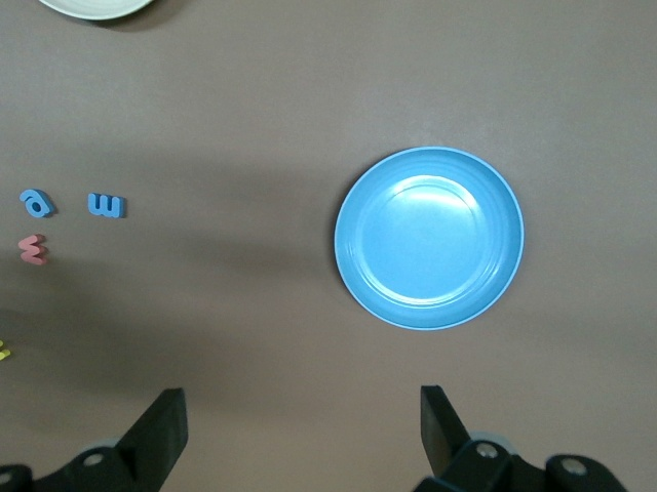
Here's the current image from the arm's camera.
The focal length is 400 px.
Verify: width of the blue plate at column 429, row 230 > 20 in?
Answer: no
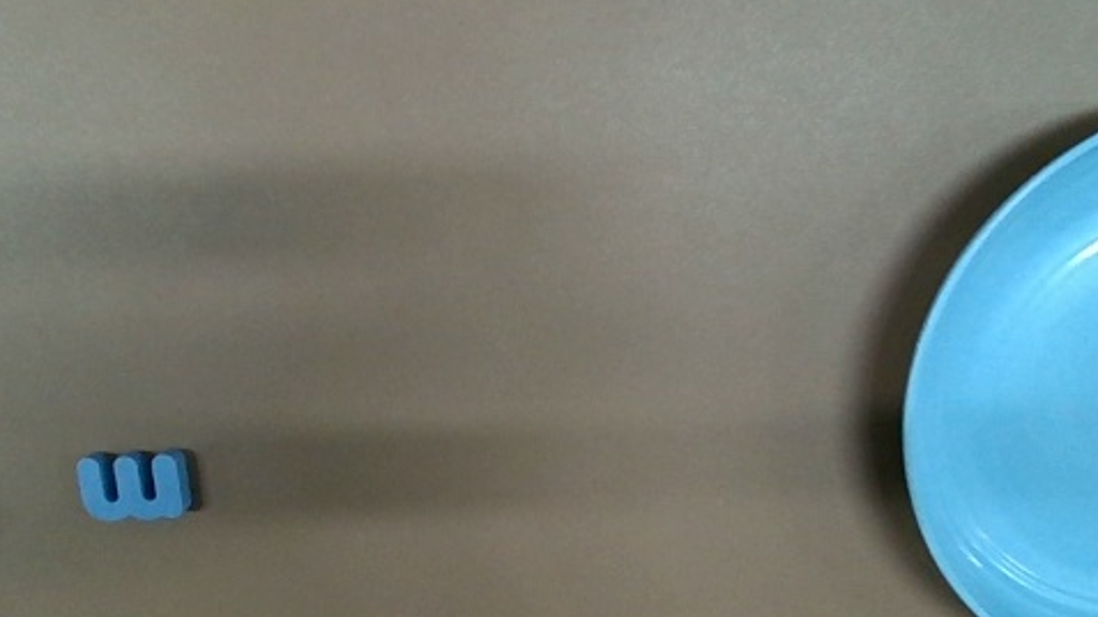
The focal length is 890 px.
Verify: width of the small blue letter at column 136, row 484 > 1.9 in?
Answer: no
